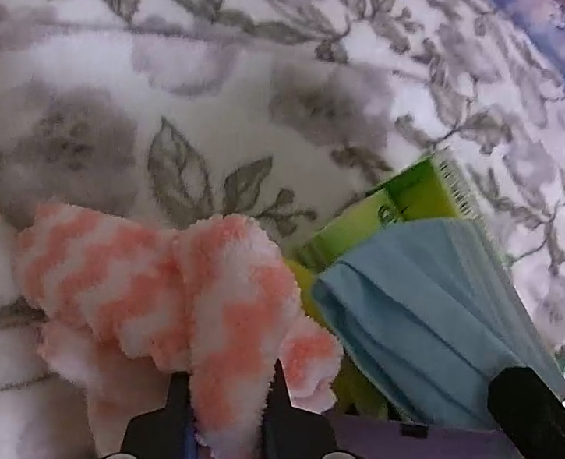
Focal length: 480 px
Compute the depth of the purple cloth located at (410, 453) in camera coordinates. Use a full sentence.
Measured from the camera, the purple cloth located at (410, 453) is 13.1 centimeters away.
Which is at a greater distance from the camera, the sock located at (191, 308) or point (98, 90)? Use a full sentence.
Out of the sock located at (191, 308) and point (98, 90), the one further from the camera is point (98, 90).
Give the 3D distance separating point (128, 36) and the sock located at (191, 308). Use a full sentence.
The real-world distance between point (128, 36) and the sock located at (191, 308) is approximately 13.8 centimeters.
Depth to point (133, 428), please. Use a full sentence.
From where the picture was taken, point (133, 428) is about 8.4 centimeters away.
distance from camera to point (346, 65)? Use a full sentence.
Seen from the camera, point (346, 65) lies at a depth of 23.7 centimeters.
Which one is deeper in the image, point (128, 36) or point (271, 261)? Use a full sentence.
As for point (271, 261) and point (128, 36), the farther away is point (128, 36).
